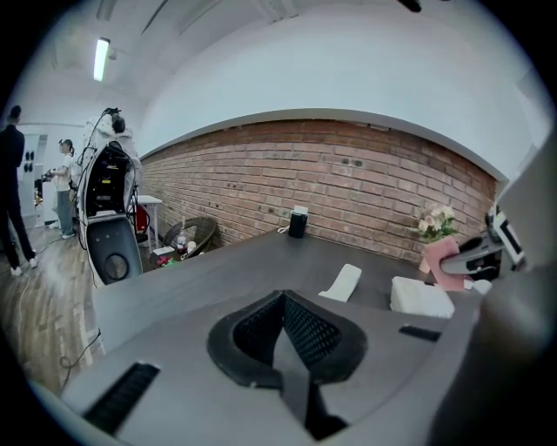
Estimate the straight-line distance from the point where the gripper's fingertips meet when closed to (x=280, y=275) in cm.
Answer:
21.6

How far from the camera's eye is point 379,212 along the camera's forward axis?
588 millimetres

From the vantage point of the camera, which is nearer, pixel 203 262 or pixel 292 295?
pixel 292 295

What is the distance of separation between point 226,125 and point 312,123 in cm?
63.2

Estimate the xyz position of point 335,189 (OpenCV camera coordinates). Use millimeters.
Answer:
(295, -188, 667)

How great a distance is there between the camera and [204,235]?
97.6 centimetres

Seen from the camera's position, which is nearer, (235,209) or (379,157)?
(379,157)

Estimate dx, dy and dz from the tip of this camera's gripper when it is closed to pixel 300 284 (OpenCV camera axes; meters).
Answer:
(0.038, 0.088, 0.178)

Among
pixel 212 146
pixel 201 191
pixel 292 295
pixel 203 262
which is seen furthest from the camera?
pixel 201 191

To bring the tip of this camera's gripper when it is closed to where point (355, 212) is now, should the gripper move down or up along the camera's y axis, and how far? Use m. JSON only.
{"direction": "up", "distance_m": 0.117}

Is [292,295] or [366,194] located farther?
[366,194]

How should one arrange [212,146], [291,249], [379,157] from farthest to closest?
[212,146]
[379,157]
[291,249]

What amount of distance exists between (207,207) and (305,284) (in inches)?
43.36

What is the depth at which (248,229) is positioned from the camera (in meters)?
0.918

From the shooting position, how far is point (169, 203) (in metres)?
1.403

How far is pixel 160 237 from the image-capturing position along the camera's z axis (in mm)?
1592

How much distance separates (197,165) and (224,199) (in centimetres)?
54.6

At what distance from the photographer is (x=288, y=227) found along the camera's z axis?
72.0cm

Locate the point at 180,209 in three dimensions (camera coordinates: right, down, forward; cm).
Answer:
(-114.8, -16.8, 128.2)

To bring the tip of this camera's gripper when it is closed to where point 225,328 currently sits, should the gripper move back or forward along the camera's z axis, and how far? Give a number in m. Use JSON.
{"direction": "back", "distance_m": 0.058}

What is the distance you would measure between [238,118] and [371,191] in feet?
3.063

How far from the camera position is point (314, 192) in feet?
2.345

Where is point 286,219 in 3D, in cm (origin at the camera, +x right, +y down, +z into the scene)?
(3.6, -3.1, 79.7)

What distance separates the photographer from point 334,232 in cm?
69.5

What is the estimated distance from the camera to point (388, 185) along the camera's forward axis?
553 mm

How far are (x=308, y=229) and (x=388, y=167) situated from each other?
0.560m

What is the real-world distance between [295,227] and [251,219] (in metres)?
0.386
